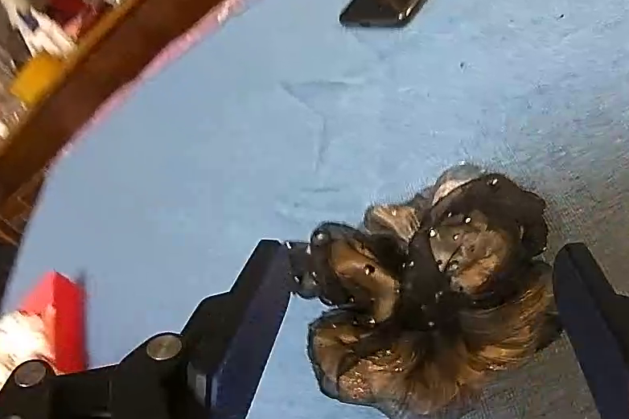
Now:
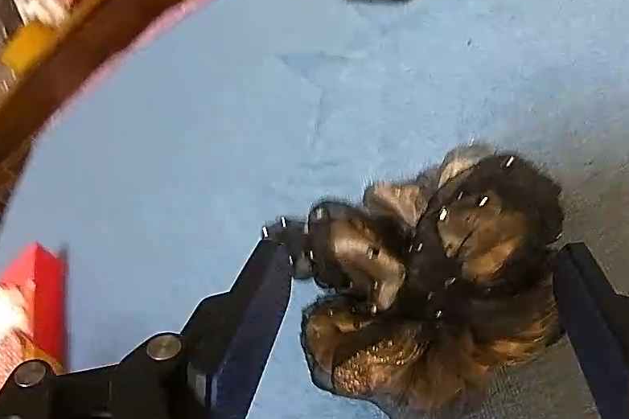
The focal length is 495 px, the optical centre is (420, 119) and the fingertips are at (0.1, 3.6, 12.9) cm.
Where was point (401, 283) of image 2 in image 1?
[396, 297]
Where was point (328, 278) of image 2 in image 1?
[331, 295]
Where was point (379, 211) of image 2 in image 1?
[378, 231]
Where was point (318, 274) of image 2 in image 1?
[322, 291]
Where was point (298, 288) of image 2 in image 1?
[303, 303]
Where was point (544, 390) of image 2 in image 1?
[540, 391]
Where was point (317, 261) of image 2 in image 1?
[320, 280]
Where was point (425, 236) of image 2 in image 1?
[418, 253]
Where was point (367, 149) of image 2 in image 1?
[366, 174]
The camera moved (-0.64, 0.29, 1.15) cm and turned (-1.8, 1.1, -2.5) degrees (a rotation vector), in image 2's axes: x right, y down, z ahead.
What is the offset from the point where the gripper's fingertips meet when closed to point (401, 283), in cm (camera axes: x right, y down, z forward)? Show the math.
In image 1: (396, 297)
Lens distortion: small
With the camera's turn undone = (396, 297) rotated by (1.8, -1.1, 2.5) degrees = (379, 278)
Disparity in x = 379 − 401 = -22 px
Pixels from centre = 379 − 420 = -41 px
Depth = (focal length × move right − pixels from centre × move ahead) ÷ disparity = (495 × (-0.64) − (-41) × 1.15) ÷ (-22) = (-316.8 − (-47.15)) ÷ (-22) = -269.65 ÷ (-22) = 12.3 cm
Right of the camera ≈ -0.5 cm
Down from the camera ≈ 4.3 cm
Offset = (right, down, depth) − fingertips = (-0.5, 4.3, 12.3) − (0.1, 3.6, 12.9) = (-0.6, 0.7, -0.6) cm
Between the fingers? yes
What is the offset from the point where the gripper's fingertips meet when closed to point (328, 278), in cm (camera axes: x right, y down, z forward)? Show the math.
In image 1: (331, 295)
Lens distortion: too large to triangulate
Estimated depth ≈ 13.9 cm
Right of the camera ≈ -2.7 cm
Down from the camera ≈ 4.7 cm
Offset = (right, down, depth) − fingertips = (-2.7, 4.7, 13.9) − (0.1, 3.6, 12.9) = (-2.8, 1.1, 1.0) cm
Between the fingers? maybe
